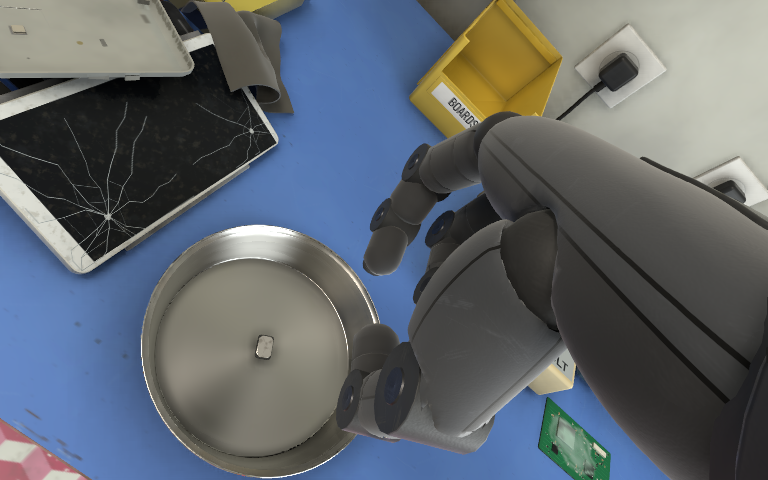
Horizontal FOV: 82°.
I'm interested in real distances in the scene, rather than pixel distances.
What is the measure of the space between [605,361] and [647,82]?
2.242 feet

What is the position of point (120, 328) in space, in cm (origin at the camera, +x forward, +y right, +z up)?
(25.8, -15.3, -5.1)

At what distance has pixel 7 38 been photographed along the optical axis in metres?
0.250

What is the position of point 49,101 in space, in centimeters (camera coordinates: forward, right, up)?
(25.2, -19.0, 7.9)

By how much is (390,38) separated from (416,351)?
539 mm

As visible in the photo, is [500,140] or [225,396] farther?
[225,396]

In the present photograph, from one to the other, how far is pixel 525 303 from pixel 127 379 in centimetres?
24.6

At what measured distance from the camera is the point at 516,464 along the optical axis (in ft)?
1.262

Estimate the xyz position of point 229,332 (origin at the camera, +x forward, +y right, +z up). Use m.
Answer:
(0.281, -0.097, -0.058)

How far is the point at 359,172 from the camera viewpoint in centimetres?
42.6

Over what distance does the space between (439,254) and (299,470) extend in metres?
0.157

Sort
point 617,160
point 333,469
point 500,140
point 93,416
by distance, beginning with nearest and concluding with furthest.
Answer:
point 617,160, point 500,140, point 93,416, point 333,469

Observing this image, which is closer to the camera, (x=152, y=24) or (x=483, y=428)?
(x=483, y=428)

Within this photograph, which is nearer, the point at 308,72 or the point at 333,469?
the point at 333,469

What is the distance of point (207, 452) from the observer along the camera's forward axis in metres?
0.223

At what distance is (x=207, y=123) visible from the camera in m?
0.326

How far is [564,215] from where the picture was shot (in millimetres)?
81

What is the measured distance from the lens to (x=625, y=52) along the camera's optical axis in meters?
0.602

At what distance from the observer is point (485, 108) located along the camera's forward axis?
0.619 meters

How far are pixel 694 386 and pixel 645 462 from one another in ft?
1.812

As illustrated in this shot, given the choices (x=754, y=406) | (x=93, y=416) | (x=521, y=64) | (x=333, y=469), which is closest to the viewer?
(x=754, y=406)

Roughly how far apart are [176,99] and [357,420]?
0.272 metres

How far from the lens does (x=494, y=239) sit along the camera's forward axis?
8.9 cm
